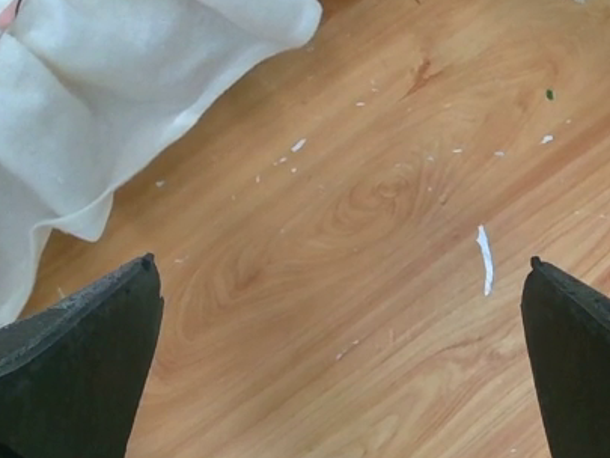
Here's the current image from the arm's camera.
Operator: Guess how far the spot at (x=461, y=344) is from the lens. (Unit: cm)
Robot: Depth: 29.8 cm.
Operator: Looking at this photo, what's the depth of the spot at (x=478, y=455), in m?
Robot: 0.285 m from the camera.
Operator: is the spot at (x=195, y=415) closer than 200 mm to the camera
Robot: no
